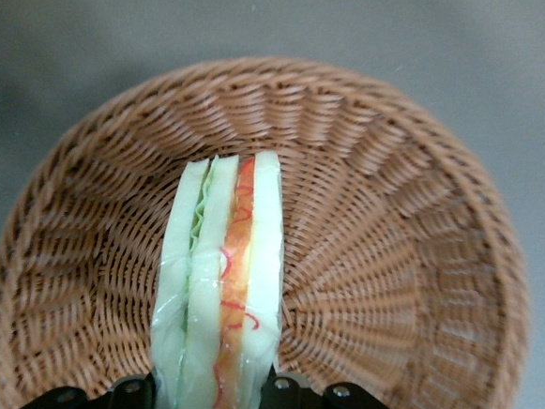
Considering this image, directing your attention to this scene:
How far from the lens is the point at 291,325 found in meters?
0.235

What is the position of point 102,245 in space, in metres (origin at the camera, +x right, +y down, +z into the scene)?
(-0.106, 0.025, 0.224)

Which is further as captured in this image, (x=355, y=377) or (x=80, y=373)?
(x=355, y=377)

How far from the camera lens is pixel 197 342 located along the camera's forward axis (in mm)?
129

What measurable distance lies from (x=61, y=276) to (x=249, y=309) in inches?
5.38

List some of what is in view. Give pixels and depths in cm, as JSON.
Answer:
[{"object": "wedge", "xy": [219, 294], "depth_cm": 13.7}, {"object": "weave", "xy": [404, 265], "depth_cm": 23.7}]

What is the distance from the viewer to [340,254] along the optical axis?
23.5 centimetres

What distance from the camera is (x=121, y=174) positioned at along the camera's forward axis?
0.209 m

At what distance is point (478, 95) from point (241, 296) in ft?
0.726

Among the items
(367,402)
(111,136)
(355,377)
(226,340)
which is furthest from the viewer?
(355,377)

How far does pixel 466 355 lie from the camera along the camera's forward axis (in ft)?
0.718

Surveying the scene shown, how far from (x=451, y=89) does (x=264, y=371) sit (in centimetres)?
22.4

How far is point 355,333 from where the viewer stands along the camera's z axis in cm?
23.7

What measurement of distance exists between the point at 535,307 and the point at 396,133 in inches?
7.03

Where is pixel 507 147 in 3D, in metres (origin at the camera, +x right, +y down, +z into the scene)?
(0.164, -0.039, 0.256)

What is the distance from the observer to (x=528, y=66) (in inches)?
9.99

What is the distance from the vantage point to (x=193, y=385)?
0.407 ft

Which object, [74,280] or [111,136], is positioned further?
[74,280]
